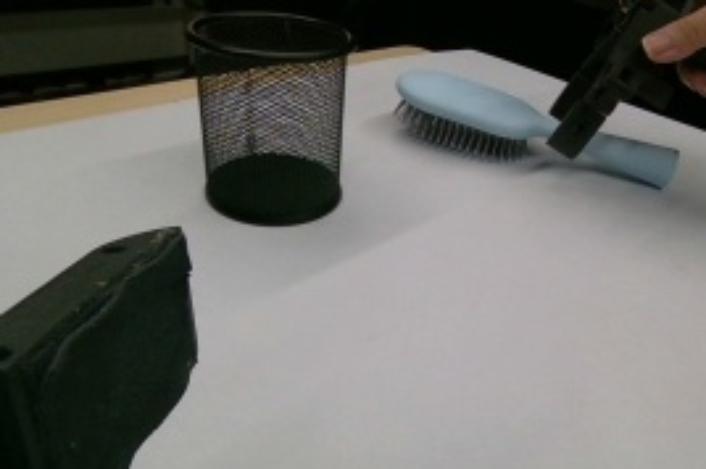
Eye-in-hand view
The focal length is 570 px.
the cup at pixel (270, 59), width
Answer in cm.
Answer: About 7.4 cm across.
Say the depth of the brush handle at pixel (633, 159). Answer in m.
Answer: Somewhere near 0.440 m.
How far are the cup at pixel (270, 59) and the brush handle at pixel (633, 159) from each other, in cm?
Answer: Around 28.8 cm, point to point.
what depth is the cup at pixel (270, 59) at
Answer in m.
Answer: Depth: 0.275 m.
